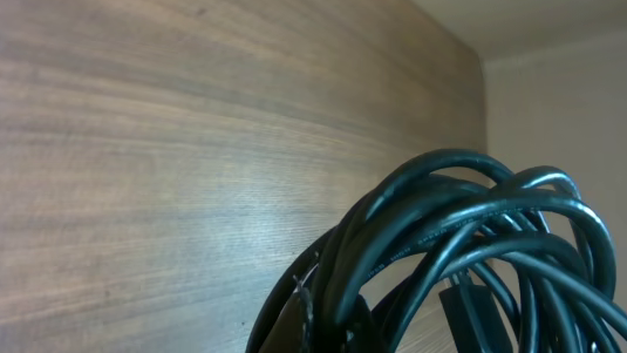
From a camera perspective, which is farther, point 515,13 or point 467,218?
point 515,13

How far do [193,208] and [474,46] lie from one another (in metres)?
0.709

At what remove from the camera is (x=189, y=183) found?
1.015ft

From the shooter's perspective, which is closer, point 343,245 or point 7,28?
point 343,245

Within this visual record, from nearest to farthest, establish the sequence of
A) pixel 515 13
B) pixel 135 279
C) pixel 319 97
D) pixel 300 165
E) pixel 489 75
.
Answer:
1. pixel 135 279
2. pixel 300 165
3. pixel 319 97
4. pixel 515 13
5. pixel 489 75

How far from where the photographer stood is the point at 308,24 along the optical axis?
428mm

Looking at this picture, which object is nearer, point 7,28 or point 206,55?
point 7,28

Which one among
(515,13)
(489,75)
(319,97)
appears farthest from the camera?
(489,75)

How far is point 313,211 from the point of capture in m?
0.414

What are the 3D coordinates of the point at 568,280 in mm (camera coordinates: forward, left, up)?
(115, -80, -33)

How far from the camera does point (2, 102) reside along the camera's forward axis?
0.744 feet

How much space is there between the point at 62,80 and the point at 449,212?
0.256 meters

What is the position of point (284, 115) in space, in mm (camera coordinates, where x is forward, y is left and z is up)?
(392, 30, 62)

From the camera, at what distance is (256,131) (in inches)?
14.31

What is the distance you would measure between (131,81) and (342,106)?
0.250 m

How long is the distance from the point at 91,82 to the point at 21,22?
4.8 centimetres

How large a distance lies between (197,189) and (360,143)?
238 millimetres

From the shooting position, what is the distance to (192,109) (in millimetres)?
316

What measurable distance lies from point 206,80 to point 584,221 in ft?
0.956

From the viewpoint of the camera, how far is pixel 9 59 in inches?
9.08

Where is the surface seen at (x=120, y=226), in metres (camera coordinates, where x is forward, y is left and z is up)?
(0.269, 0.134, -0.035)

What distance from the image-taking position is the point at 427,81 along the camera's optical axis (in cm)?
64.1

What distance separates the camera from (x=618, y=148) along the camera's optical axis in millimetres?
686
